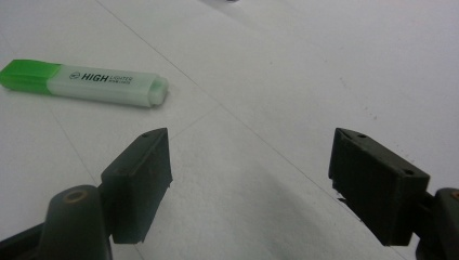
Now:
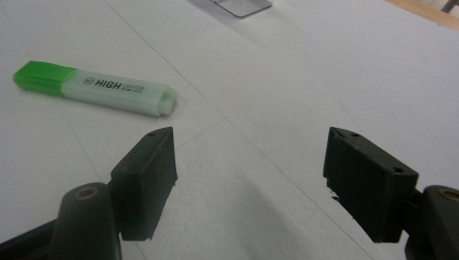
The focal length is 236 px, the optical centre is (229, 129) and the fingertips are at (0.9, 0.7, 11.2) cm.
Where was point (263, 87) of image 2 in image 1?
[259, 69]
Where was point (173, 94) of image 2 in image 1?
[164, 83]
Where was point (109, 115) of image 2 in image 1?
[99, 110]
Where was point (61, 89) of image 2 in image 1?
[46, 86]
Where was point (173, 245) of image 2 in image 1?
[170, 240]
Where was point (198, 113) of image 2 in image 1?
[191, 101]
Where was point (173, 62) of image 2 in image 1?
[163, 51]
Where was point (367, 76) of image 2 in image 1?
[369, 50]
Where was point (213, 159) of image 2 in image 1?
[209, 148]
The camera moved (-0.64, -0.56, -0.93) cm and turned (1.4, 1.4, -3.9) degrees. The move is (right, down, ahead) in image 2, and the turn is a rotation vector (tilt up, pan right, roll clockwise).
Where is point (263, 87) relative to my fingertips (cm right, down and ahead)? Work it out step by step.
In image 1: (259, 69)
Lens distortion: small, but there's too little parallax to triangulate reliably
Estimated depth ≈ 20.0 cm
Right of the camera = (x − centre x) × depth ÷ focal length = (263 − 229) × 20.0 ÷ 236 = 2.9 cm
Down from the camera = (y − centre y) × depth ÷ focal length = (87 − 129) × 20.0 ÷ 236 = -3.6 cm
From the fingertips = (right, down, depth) − fingertips = (2.9, -3.6, 20.0) − (0.9, 0.7, 11.2) = (2.0, -4.3, 8.8) cm
Between the fingers? no
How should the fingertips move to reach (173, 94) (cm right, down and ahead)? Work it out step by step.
In image 1: (164, 83)
Lens distortion: small
With the camera's turn undone = (164, 83) rotated by (-1.4, -1.4, 3.9) degrees = (161, 84)
Disparity in x = 161 − 173 = -12 px
Pixels from centre = 161 − 229 = -68 px
Depth = (focal length × move right − pixels from centre × move ahead) ÷ disparity = (236 × (-0.64) − (-68) × (-0.93)) ÷ (-12) = (-151.04 − 63.24) ÷ (-12) = -214.28 ÷ (-12) = 17.9 cm
Right of the camera = (x − centre x) × depth ÷ focal length = (173 − 229) × 17.9 ÷ 236 = -4.2 cm
Down from the camera = (y − centre y) × depth ÷ focal length = (94 − 129) × 17.9 ÷ 236 = -2.7 cm
From the fingertips = (right, down, depth) − fingertips = (-4.2, -2.7, 17.9) − (0.9, 0.7, 11.2) = (-5.1, -3.4, 6.7) cm
Between the fingers? no
